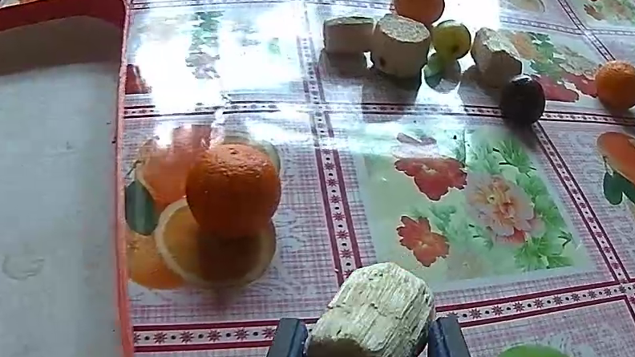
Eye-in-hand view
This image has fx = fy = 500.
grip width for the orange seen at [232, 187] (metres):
0.035
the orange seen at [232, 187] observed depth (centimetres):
17.0
